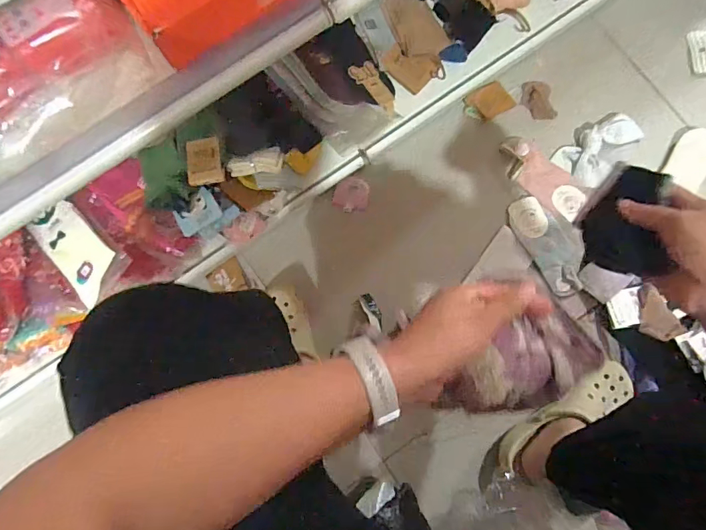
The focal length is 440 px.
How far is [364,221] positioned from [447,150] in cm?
20.4

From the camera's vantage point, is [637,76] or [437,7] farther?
[637,76]

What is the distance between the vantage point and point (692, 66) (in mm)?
849

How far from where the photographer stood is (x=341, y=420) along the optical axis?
0.974 feet

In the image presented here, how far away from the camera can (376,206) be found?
0.841m

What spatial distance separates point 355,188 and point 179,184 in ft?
1.041

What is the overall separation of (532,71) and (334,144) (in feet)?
1.541

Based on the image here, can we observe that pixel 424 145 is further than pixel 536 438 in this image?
Yes

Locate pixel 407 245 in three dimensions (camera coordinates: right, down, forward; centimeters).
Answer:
(10.4, -3.8, 85.0)

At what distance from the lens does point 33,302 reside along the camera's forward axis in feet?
2.075

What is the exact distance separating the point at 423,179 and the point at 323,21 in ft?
1.366

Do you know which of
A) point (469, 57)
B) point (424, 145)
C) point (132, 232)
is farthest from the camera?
point (424, 145)

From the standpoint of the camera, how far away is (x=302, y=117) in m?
0.679

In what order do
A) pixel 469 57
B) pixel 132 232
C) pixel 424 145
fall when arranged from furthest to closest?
pixel 424 145, pixel 469 57, pixel 132 232

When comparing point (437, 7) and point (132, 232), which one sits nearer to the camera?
point (132, 232)

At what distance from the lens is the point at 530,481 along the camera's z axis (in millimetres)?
706

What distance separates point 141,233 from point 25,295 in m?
0.177

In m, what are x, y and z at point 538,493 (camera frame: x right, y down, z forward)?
(0.298, 0.367, 0.715)

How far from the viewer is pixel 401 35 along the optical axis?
0.718 metres

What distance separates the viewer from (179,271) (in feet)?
2.204

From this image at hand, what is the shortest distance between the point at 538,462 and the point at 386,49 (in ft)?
2.301

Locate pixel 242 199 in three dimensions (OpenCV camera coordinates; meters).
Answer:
(-0.169, -0.100, 0.680)

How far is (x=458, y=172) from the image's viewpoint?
83.2 cm
